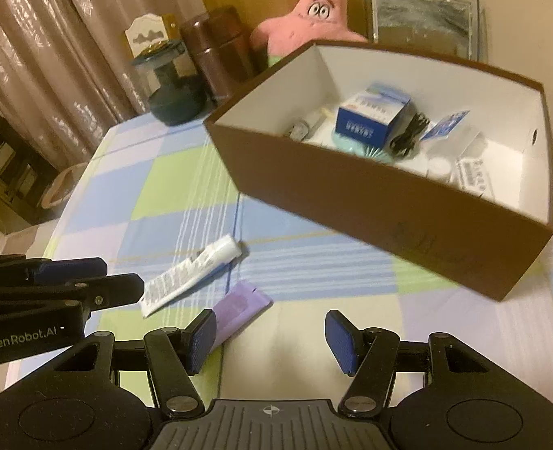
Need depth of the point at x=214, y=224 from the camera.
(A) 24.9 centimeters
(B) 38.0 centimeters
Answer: (B) 38.0 centimeters
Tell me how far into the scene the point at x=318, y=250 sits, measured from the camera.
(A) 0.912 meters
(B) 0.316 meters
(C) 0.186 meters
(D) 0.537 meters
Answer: (B) 0.316 meters
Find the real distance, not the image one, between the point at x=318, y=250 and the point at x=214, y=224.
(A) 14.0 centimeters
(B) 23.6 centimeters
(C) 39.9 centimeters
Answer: (A) 14.0 centimeters
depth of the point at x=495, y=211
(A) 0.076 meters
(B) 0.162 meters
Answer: (B) 0.162 meters
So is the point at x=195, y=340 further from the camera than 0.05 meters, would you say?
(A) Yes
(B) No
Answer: (A) Yes
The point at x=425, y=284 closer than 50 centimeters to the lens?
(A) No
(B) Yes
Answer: (B) Yes
